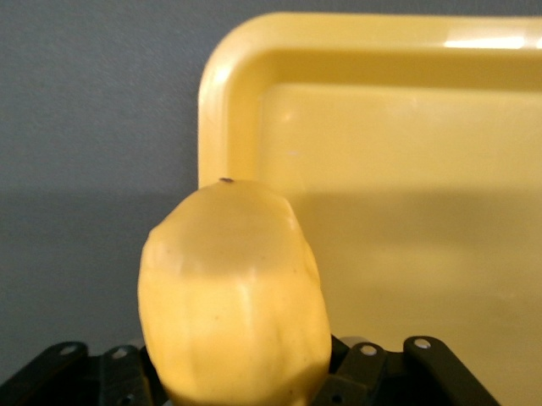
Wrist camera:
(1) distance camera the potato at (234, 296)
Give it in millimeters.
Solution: Close to 88 mm.
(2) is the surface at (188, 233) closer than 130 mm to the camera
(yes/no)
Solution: yes
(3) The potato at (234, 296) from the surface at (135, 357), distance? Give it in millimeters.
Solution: 47 mm
